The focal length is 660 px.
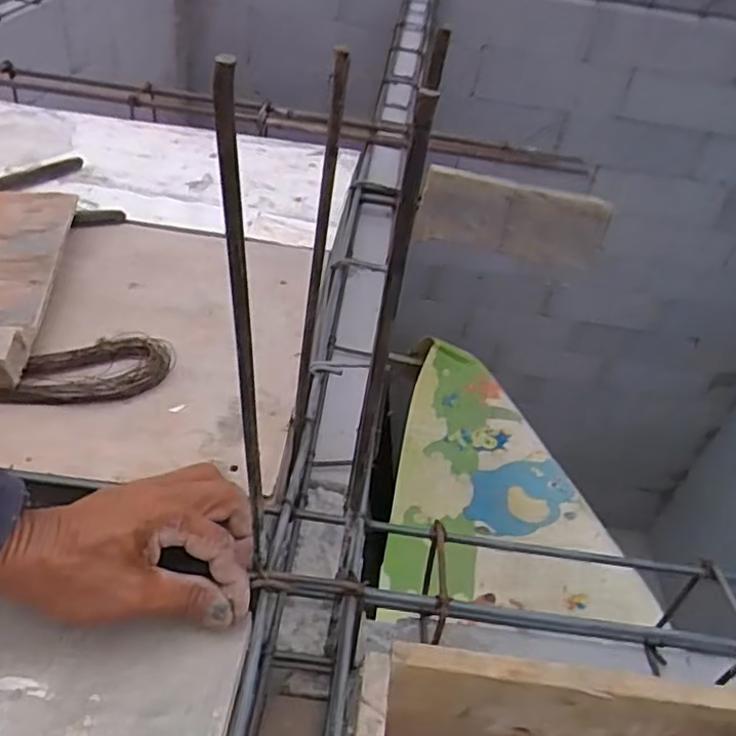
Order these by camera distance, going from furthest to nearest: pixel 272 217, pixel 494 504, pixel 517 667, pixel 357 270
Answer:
1. pixel 494 504
2. pixel 357 270
3. pixel 272 217
4. pixel 517 667

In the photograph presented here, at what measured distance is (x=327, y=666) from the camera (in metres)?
0.49

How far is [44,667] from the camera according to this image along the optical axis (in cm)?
38.5

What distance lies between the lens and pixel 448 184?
0.95 meters

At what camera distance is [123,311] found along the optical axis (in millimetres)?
640

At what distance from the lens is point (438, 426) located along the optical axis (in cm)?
265.0

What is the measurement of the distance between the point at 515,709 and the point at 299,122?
0.79 metres

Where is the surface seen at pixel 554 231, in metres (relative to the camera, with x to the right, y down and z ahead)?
(0.273, -0.201, 0.974)

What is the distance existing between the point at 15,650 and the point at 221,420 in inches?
8.21

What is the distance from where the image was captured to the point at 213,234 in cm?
74.2

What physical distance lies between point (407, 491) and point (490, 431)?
0.40 meters

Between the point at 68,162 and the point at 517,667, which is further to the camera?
the point at 68,162

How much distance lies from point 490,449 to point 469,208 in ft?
5.55

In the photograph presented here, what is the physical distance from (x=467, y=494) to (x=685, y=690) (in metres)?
2.00

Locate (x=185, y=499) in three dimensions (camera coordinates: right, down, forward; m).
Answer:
(-0.111, 0.080, 0.403)

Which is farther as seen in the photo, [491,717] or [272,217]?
[272,217]

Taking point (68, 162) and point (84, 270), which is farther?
point (68, 162)

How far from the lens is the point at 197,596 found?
0.39 metres

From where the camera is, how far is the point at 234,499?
427 millimetres

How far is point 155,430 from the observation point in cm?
51.9

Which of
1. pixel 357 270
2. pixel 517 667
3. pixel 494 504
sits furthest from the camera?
pixel 494 504

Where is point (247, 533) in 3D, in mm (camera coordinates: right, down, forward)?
(-77, 106, 425)

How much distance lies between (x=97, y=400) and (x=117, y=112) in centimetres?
59.9
